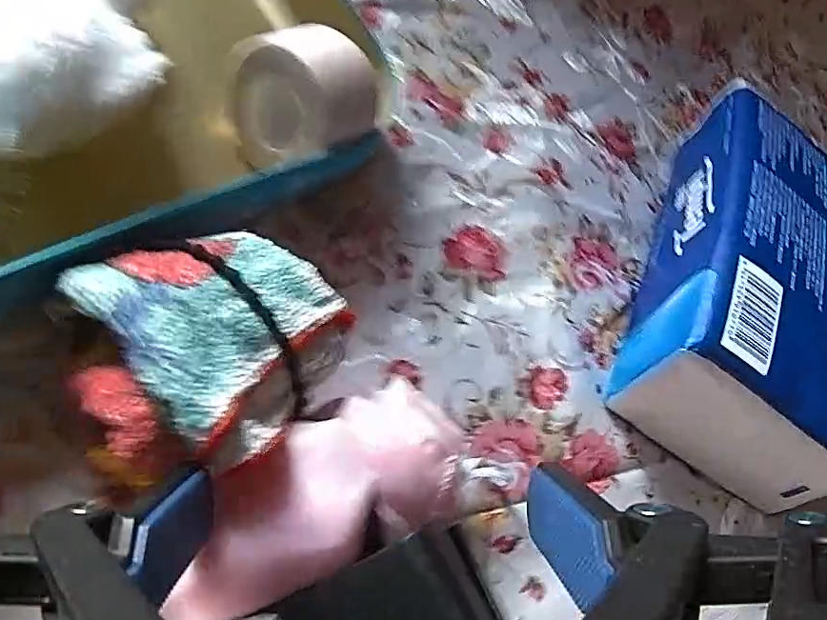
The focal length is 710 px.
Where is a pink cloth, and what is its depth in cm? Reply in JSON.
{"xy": [294, 513], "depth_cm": 15.3}
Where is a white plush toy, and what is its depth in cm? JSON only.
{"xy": [40, 67], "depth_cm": 14.9}
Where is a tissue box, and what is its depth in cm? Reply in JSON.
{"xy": [744, 354], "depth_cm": 20.0}
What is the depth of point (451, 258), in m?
0.25
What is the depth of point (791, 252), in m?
0.23
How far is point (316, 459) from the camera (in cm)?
16.0
